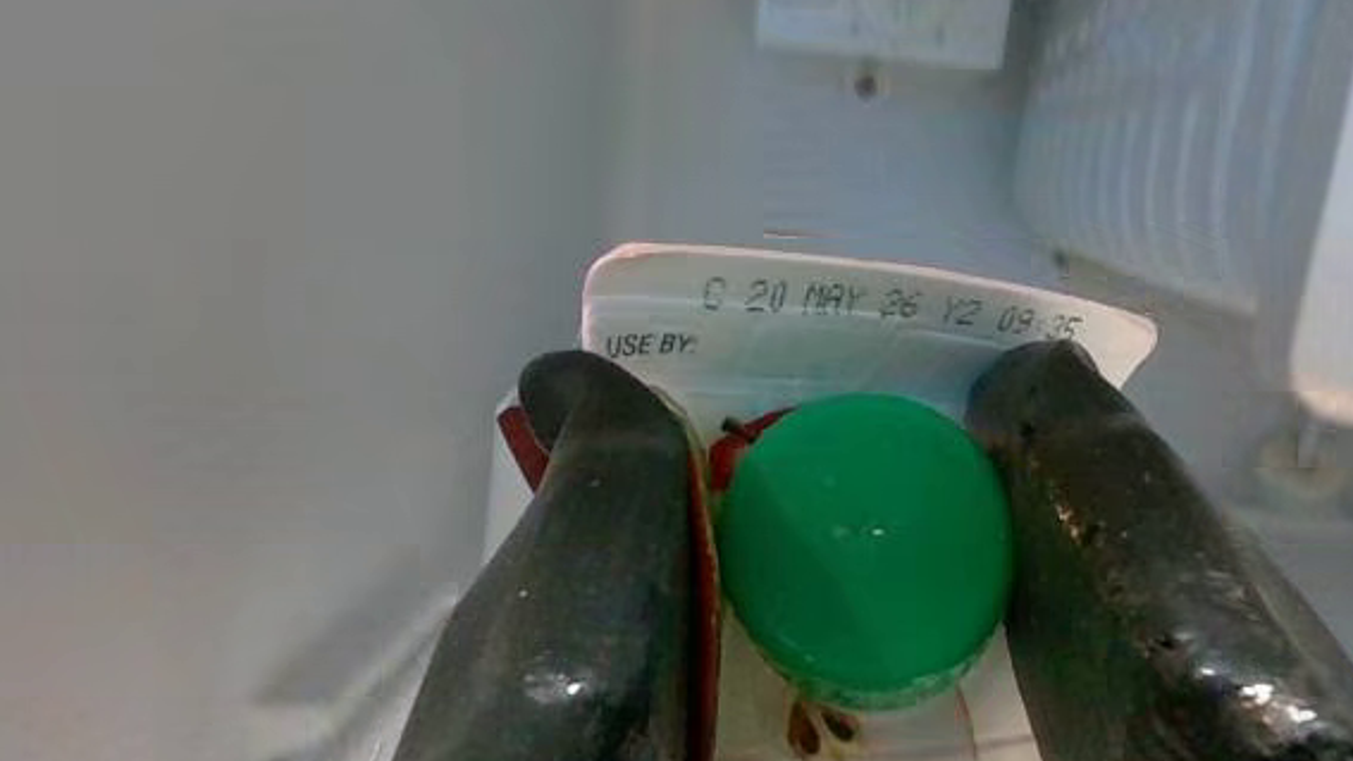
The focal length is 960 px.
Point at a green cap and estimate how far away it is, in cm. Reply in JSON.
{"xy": [867, 549], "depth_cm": 8.2}
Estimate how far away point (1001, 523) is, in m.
0.084
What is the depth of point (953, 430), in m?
0.088
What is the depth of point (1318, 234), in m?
0.108
